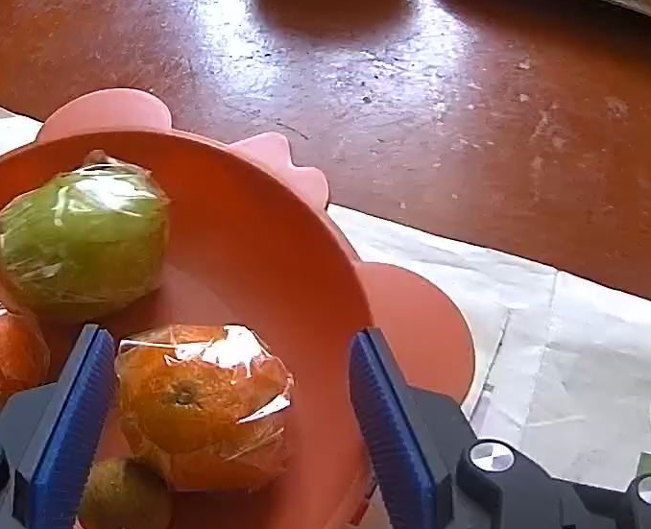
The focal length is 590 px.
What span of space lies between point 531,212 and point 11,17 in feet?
0.913

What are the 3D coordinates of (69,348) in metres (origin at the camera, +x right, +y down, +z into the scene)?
(-0.069, 0.024, 0.149)

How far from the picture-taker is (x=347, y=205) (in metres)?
0.195

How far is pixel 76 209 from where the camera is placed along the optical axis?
143 mm

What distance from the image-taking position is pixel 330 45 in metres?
0.242

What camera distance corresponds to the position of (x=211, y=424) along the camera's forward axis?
118 millimetres

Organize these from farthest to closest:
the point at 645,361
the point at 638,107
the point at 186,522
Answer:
the point at 638,107 → the point at 645,361 → the point at 186,522

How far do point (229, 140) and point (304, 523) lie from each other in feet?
0.464

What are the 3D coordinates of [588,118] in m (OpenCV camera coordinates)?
(0.108, -0.055, 0.216)

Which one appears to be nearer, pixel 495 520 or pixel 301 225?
pixel 495 520

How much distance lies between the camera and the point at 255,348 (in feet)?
0.421

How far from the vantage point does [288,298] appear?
0.161 meters

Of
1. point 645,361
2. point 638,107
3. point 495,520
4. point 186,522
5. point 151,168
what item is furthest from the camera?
point 638,107

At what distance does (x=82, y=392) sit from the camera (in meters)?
0.097

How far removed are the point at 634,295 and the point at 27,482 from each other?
0.176m

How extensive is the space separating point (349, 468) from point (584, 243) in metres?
0.113

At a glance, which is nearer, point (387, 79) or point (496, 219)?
point (496, 219)

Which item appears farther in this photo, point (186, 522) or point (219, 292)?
point (219, 292)

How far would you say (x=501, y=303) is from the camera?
0.170m

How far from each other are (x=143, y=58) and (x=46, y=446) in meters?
0.205

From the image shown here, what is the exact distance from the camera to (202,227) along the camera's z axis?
17.6 centimetres

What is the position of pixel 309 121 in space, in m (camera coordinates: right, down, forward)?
(-0.005, -0.053, 0.217)

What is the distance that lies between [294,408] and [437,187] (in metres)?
0.093
